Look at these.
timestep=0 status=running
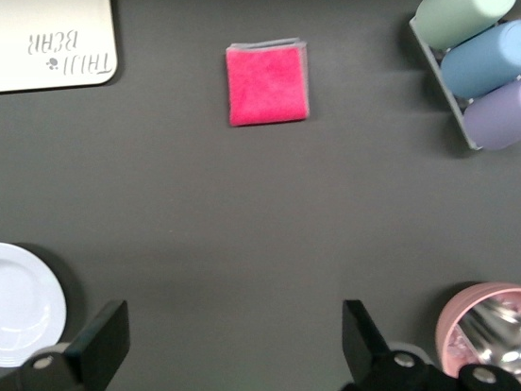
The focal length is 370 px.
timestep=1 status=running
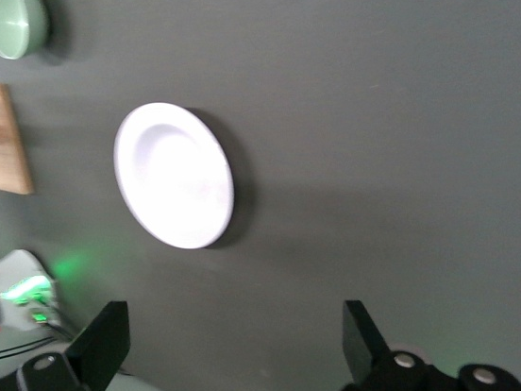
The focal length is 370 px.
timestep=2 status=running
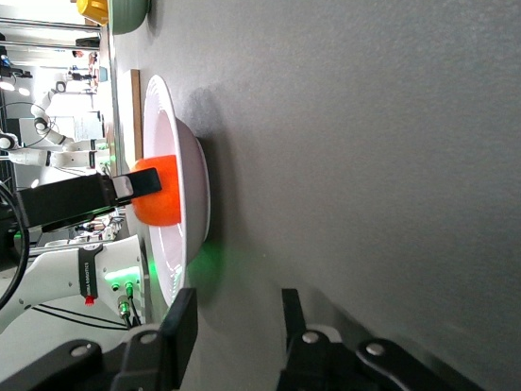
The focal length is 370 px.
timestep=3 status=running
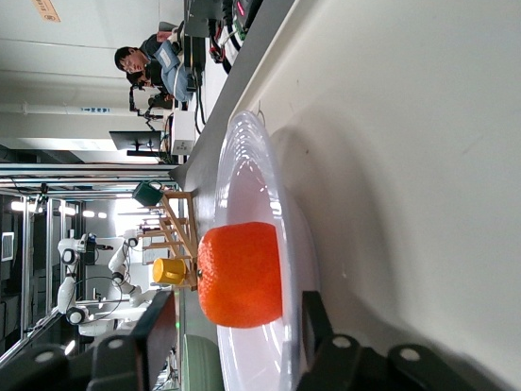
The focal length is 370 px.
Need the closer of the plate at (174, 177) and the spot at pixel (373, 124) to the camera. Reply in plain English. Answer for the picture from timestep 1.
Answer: The spot at pixel (373, 124) is nearer the lens.
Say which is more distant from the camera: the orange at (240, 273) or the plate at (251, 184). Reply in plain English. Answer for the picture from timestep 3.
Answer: The plate.
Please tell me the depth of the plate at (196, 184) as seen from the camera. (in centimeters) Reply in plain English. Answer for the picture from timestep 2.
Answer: Close to 28.1 cm.
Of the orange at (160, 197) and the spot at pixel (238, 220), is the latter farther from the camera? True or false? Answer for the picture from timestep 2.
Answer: false
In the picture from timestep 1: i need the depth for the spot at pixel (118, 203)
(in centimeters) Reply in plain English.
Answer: Depth: 66.0 cm.
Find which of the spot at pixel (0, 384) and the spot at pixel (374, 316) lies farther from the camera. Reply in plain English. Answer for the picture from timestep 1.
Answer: The spot at pixel (374, 316) lies farther out.
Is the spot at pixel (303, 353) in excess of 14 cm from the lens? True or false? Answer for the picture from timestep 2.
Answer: false
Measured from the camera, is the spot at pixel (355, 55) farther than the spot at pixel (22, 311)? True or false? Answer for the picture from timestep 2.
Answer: false
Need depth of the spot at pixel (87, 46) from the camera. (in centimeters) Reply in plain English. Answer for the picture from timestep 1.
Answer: Looks like 57.1 cm.
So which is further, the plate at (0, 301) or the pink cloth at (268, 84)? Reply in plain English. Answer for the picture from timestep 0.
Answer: Probably the plate.
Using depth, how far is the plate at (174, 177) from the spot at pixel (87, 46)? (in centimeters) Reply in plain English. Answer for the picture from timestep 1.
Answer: Straight line: 25.8 cm.
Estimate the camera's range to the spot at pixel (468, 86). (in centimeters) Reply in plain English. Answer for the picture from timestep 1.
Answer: Roughly 34.2 cm.
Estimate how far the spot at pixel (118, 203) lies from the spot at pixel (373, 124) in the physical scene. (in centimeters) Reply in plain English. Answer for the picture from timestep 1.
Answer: Close to 47.3 cm.
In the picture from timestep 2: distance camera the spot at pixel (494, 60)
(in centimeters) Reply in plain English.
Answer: Roughly 8.8 cm from the viewpoint.
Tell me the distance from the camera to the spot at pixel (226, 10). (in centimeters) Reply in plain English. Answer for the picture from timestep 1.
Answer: Around 43.5 cm.
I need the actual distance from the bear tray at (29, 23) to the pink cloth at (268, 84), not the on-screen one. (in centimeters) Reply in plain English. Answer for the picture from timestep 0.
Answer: Somewhere around 39.1 cm.
